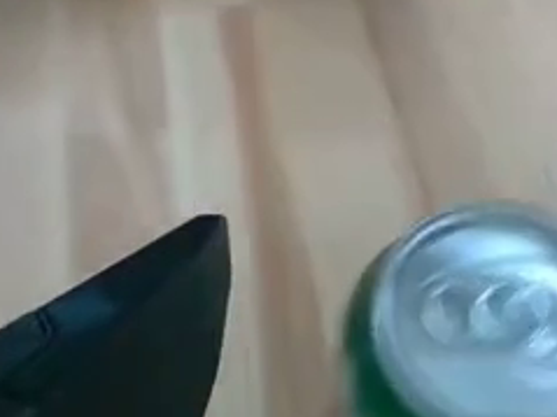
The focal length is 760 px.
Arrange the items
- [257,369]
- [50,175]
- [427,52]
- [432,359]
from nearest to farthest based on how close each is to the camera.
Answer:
[432,359] → [257,369] → [50,175] → [427,52]

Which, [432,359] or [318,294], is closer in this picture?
[432,359]

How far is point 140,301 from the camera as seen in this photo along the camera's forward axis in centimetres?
8.1

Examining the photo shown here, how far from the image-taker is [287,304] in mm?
290

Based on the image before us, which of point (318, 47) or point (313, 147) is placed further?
point (318, 47)

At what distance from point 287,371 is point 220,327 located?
17.6cm

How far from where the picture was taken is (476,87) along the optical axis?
0.343 metres

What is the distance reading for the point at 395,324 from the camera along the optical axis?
0.505ft

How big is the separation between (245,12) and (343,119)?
0.081m

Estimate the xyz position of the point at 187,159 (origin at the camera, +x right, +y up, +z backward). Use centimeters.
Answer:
(-3.7, 2.1, -32.4)

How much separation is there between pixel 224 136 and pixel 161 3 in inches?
3.47

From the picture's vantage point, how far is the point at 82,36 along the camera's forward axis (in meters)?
0.361

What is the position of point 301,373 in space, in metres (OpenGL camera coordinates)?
(0.009, -0.058, -0.276)

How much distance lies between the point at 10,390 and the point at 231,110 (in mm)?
278

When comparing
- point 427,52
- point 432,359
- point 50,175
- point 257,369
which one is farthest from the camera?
point 427,52

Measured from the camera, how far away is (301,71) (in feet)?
1.146

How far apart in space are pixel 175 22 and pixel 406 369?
259 millimetres

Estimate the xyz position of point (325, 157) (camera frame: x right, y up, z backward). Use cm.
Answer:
(2.1, 2.2, -32.4)

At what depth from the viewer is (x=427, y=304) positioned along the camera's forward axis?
0.156 metres

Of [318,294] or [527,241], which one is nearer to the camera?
[527,241]

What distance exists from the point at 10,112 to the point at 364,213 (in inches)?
6.18

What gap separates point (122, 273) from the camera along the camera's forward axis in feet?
0.293

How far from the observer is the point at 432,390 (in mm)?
147
